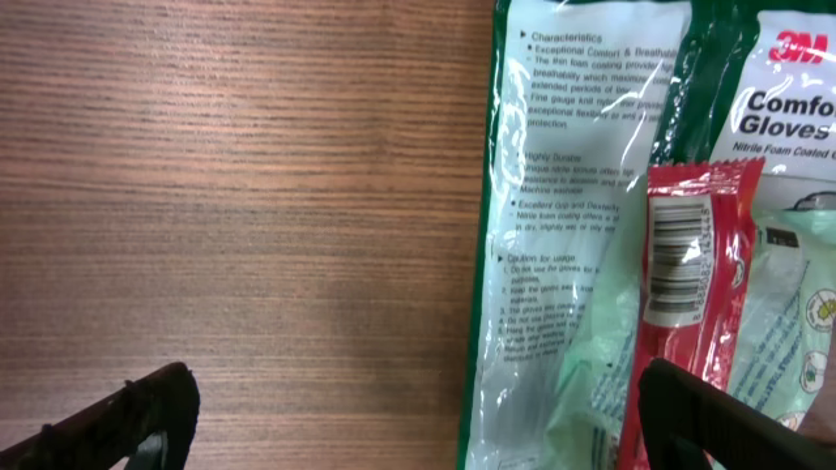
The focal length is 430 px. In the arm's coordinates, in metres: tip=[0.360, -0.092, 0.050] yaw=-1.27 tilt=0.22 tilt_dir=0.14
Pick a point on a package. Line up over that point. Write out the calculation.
Package: at (584, 52)
Where the gripper would land: (411, 290)
Error right in the picture ≈ 0.051 m
Error up in the picture ≈ 0.079 m
Picture right, in the arm's axes = (cos(yaw), sin(yaw)) = (cos(-1.27), sin(-1.27)) = (0.296, -0.955)
Picture up, in the arm's axes = (-sin(yaw), cos(yaw)) = (0.955, 0.296)
Move = error right × picture right + error up × picture up = 0.051 × (0.296, -0.955) + 0.079 × (0.955, 0.296) = (0.091, -0.025) m
Target = tip + move = (0.360, -0.092) + (0.091, -0.025) = (0.451, -0.117) m
Distance to move = √(0.091² + (-0.025)²) = 0.094 m
Lined up to begin with (within 0.02 m)? 0.094 ≥ 0.02, so no
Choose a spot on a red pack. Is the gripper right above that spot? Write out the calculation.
Red pack: at (700, 195)
Where the gripper would land: (411, 290)
Error right in the picture ≈ 0.067 m
Error up in the picture ≈ 0.042 m
Picture right, in the arm's axes = (cos(yaw), sin(yaw)) = (cos(-1.27), sin(-1.27)) = (0.296, -0.955)
Picture up, in the arm's axes = (-sin(yaw), cos(yaw)) = (0.955, 0.296)
Move = error right × picture right + error up × picture up = 0.067 × (0.296, -0.955) + 0.042 × (0.955, 0.296) = (0.060, -0.052) m
Target = tip + move = (0.360, -0.092) + (0.060, -0.052) = (0.420, -0.144) m
Distance to move = √(0.060² + (-0.052)²) = 0.079 m
Lined up (within 0.02 m)? 0.079 ≥ 0.02, so no
